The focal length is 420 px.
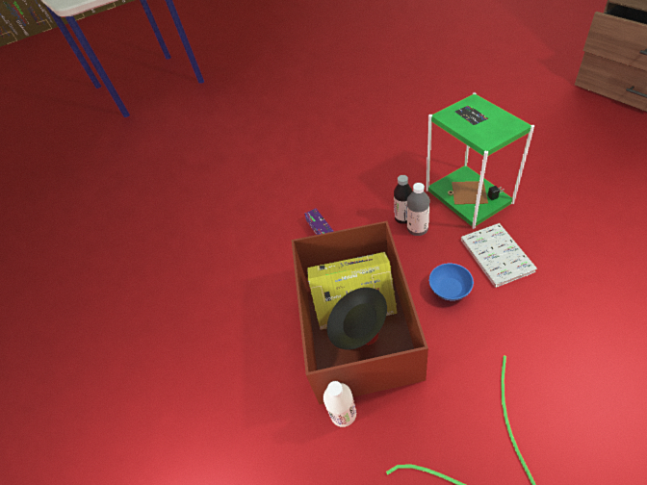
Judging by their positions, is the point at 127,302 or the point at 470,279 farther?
the point at 127,302

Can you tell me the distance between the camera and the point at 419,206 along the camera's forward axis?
3.930 ft

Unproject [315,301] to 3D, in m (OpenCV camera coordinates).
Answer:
(-0.018, 0.149, 1.068)

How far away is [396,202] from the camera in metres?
1.278

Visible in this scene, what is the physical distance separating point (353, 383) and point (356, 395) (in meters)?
0.070

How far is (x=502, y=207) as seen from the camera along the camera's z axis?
4.257ft

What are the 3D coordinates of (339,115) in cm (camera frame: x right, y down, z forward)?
(7.1, -53.1, 177.8)

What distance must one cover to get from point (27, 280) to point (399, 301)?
3.819 feet

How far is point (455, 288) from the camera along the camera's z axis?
114.4 centimetres

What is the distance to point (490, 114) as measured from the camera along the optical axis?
1160 mm

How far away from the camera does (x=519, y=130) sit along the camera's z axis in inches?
43.13

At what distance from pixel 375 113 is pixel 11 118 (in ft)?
5.637

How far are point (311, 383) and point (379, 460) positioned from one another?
0.223 metres

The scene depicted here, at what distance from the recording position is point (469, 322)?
1075 mm

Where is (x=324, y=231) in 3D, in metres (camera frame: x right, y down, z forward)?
(0.008, -0.034, 1.316)

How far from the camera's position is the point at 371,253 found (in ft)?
3.962

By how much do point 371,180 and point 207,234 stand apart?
58.3 cm

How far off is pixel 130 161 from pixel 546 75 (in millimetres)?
1781

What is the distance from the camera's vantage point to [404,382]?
0.987m
